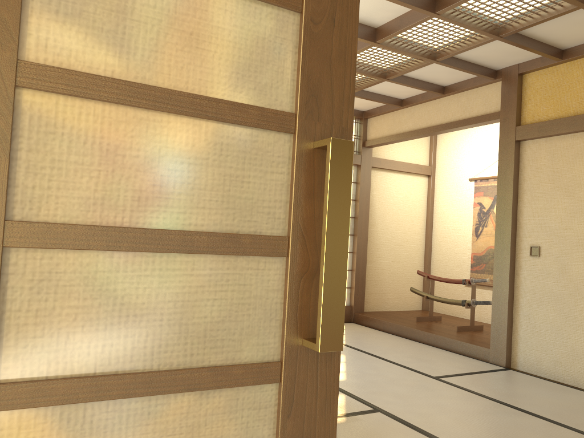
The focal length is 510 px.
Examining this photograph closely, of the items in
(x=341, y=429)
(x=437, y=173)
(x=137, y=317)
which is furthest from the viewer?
(x=437, y=173)

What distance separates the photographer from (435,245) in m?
7.77

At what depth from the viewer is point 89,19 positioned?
61 centimetres

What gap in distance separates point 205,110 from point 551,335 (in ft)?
15.8

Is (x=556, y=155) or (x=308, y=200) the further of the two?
(x=556, y=155)

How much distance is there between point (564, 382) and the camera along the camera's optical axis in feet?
14.7

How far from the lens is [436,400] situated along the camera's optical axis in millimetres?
3729

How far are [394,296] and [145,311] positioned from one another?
7.21 m

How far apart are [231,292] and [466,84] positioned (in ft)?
18.1

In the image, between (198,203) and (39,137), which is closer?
(39,137)

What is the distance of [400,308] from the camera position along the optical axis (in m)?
7.61

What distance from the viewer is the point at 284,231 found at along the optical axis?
2.41ft

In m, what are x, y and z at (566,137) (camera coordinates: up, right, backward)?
(0.74, 2.50, -4.61)

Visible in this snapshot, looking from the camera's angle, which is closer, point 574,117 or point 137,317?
point 137,317

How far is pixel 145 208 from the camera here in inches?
25.1

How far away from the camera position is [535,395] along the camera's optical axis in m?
4.01

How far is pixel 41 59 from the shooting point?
58 centimetres

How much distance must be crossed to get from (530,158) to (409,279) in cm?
321

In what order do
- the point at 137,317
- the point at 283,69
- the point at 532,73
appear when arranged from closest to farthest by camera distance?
the point at 137,317
the point at 283,69
the point at 532,73

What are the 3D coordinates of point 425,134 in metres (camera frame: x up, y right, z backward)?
(1.03, 1.62, -6.14)

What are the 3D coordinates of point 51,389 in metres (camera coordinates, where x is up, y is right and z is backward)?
(-0.20, -0.28, -0.58)

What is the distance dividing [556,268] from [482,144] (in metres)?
2.94

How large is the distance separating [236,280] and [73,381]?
0.23 meters
